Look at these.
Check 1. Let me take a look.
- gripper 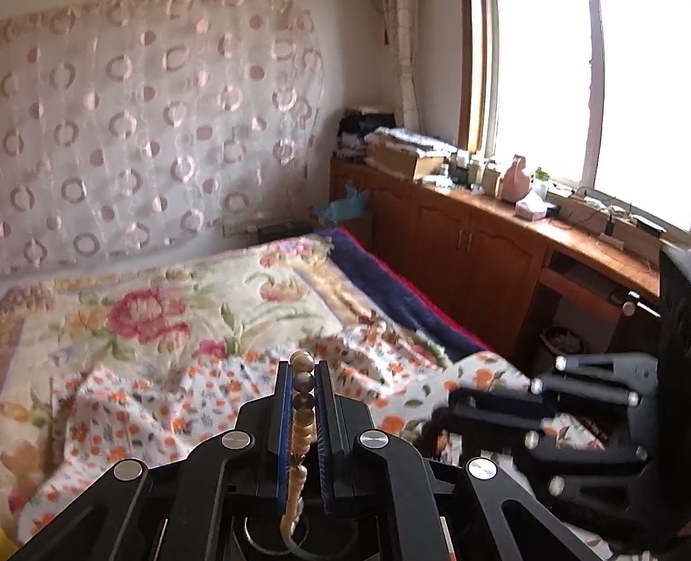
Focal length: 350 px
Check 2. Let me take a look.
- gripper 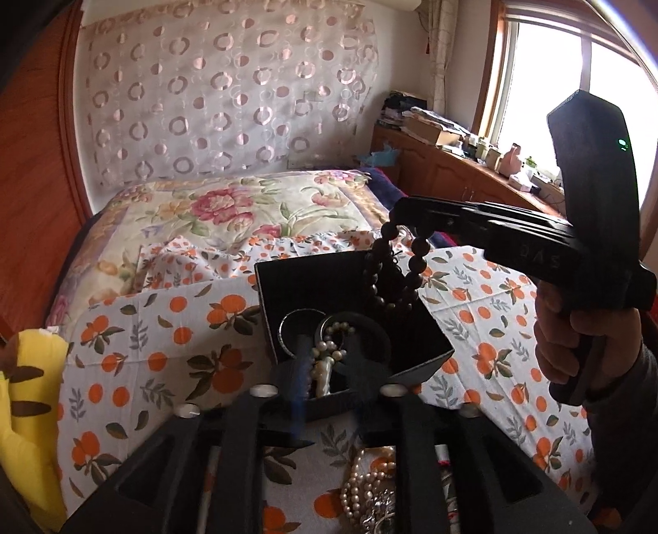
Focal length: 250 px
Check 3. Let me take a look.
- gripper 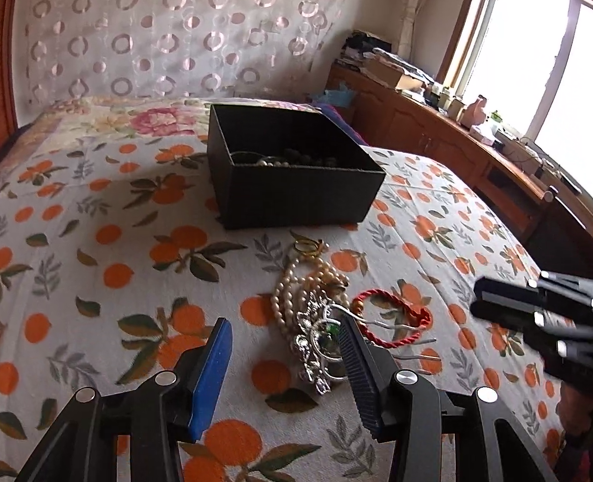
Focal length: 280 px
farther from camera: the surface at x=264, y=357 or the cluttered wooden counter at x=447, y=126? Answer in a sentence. Out of the surface at x=264, y=357 and the cluttered wooden counter at x=447, y=126, the one further from the camera is the cluttered wooden counter at x=447, y=126.
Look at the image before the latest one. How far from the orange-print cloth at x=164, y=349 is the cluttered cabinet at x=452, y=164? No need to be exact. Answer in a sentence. Between the cluttered cabinet at x=452, y=164 and the orange-print cloth at x=164, y=349, the distance is 1.7 meters.
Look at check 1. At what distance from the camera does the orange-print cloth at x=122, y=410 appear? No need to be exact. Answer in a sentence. Measured from the camera, the orange-print cloth at x=122, y=410 is 0.5 meters away.
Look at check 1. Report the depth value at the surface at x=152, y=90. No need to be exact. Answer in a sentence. The range from the camera to the surface at x=152, y=90 is 1.4 meters.
